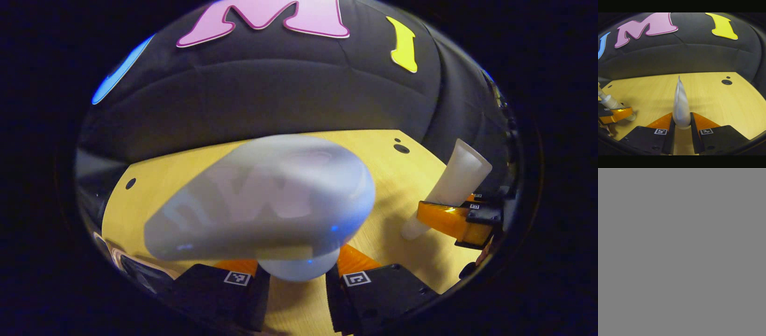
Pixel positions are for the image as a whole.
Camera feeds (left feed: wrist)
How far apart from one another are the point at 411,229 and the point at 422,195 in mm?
128

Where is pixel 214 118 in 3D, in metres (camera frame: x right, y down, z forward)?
(-0.209, -0.144, 0.294)

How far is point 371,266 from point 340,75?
0.395 m

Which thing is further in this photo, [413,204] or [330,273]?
[413,204]

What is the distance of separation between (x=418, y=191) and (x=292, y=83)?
377 millimetres

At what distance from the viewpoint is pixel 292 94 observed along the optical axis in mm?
304

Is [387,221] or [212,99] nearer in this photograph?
[387,221]

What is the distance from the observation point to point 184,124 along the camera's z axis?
0.273 m

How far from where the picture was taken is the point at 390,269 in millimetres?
63

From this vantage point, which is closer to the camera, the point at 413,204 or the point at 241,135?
the point at 413,204

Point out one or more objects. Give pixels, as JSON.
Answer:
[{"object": "tube", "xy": [460, 179]}, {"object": "open suitcase", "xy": [123, 260]}, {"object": "white pump bottle", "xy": [261, 200]}, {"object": "wooden table", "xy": [153, 182]}]

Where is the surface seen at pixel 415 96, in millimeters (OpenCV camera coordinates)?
(411, -307, 361)

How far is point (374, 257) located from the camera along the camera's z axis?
15.2cm

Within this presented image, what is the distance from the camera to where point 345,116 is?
0.391 m

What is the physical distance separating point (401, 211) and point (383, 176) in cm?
9.5

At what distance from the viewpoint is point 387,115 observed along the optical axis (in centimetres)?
41.7

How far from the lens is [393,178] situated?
27.6cm

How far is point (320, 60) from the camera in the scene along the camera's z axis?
24.2cm
